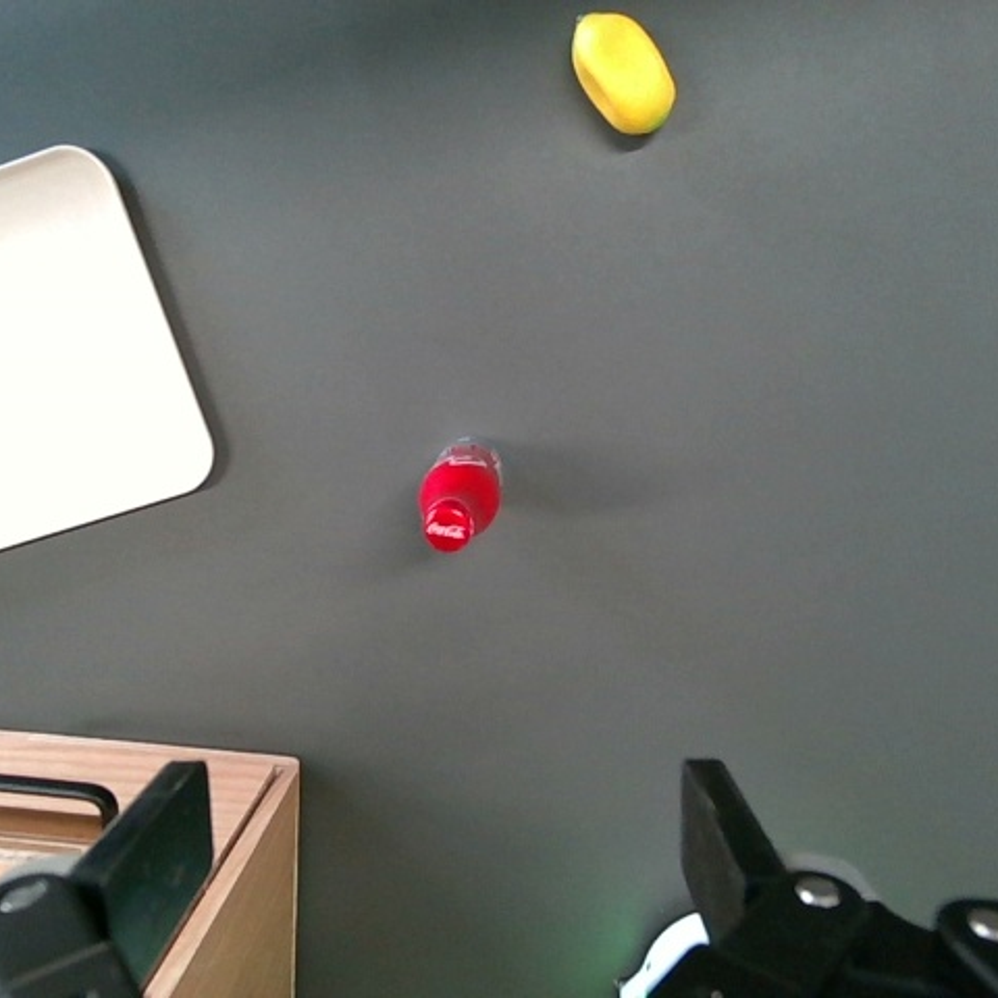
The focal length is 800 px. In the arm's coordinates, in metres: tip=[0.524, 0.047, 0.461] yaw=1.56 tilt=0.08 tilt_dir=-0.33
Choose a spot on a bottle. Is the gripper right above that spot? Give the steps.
Bottle: pixel (462, 487)
Where the gripper would land: (493, 443)
Gap right in the image ≈ -0.017 m
Gap up in the image ≈ -0.011 m
Image right, in the arm's axes = (cos(yaw), sin(yaw)) = (cos(1.56), sin(1.56)) = (0.011, 1.000)
Image up, in the arm's axes = (-sin(yaw), cos(yaw)) = (-1.000, 0.011)
Move = gap right · image right + gap up · image up = -0.017 · (0.011, 1.000) + (-0.011) · (-1.000, 0.011) = (0.011, -0.017) m
New position = tip + move = (0.524, 0.047) + (0.011, -0.017) = (0.535, 0.030) m
Distance to move = √(0.011² + (-0.017)²) = 0.02025 m
Lined up (within 0.02 m)? 0.02025 ≥ 0.02, so no
